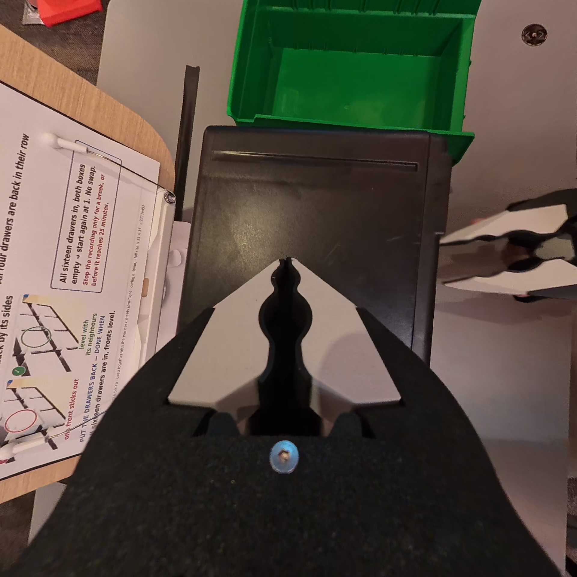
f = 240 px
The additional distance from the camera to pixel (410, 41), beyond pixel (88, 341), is 141 mm.
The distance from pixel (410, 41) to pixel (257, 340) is 505 mm.
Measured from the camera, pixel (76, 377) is 209 mm away.
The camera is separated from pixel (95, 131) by 213 mm.
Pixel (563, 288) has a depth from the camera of 216 mm.
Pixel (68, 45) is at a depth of 1141 mm.
